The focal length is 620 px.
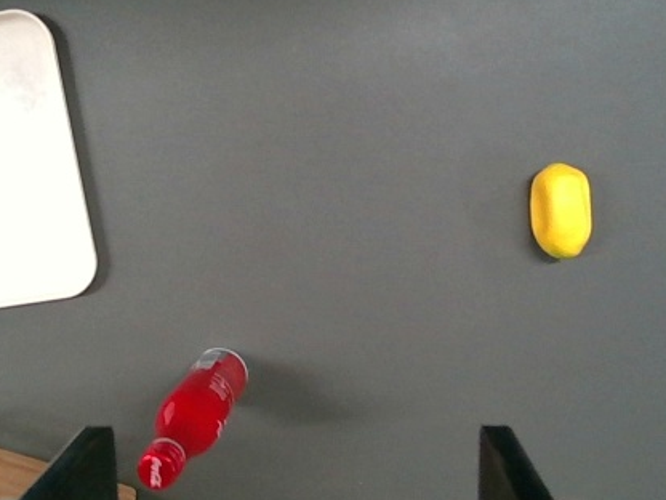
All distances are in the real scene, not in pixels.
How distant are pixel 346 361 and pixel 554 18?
0.362 m

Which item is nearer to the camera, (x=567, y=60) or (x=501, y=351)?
(x=567, y=60)

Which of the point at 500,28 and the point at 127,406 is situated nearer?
the point at 500,28

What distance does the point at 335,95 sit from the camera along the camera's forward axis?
0.550 m

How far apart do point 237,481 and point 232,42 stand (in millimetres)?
415

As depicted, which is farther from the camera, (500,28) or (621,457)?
(621,457)

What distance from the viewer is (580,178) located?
524mm

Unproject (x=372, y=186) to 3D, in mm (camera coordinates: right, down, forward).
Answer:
(35, -58, 561)

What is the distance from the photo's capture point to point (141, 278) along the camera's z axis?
0.579 m

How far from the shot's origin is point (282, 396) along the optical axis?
1.942 ft

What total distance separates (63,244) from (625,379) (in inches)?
21.30

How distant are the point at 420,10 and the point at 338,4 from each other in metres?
0.072

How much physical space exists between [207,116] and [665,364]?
0.482m

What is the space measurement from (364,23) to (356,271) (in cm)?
22.3

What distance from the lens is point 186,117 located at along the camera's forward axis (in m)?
0.556

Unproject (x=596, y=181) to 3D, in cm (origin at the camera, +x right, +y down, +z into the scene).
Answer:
(23.7, -6.2, 55.5)

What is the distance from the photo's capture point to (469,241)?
0.566 meters

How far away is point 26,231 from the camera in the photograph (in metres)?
0.575

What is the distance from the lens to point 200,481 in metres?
0.607

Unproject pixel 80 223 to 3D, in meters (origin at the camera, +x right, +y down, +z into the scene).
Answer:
(-0.235, -0.025, 0.572)

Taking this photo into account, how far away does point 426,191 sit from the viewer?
56.0 cm
